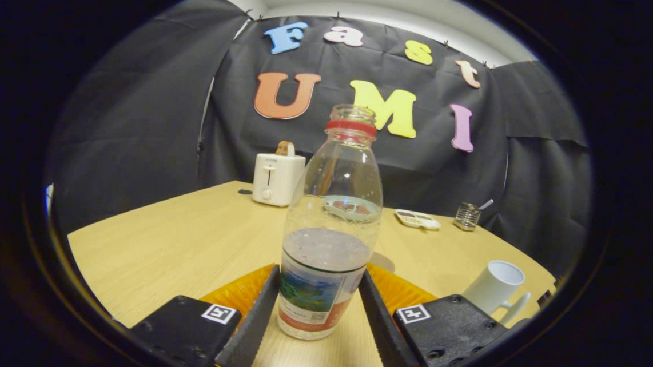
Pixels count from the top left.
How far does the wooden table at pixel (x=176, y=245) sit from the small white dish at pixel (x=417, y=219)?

71.2 centimetres

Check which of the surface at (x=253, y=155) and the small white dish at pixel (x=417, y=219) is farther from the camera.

the surface at (x=253, y=155)

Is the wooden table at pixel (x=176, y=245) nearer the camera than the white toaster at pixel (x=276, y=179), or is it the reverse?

the wooden table

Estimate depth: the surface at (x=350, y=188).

9.8 centimetres

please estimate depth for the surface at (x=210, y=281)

17.0 centimetres

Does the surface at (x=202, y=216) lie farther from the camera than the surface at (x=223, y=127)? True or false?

false

